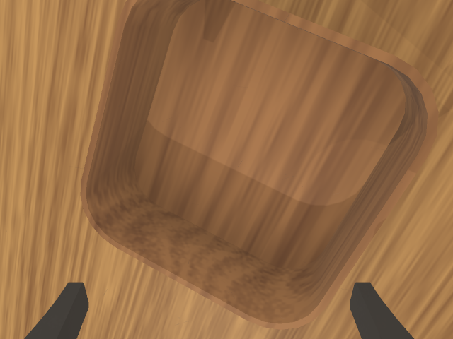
Please report the left/right offset of the surface at column 335, row 270 from the gripper. (Unit: mm) Reply in plain English. Answer: 46 millimetres to the right.
With a tolerance of 12 millimetres, is the gripper pointed at the tray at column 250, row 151? Answer: no
Estimate the sideways and vertical offset of the surface at column 207, row 104 from the gripper's line of sight. (Unit: mm) Reply in plain English. Answer: That's 6 millimetres to the left and 39 millimetres up.
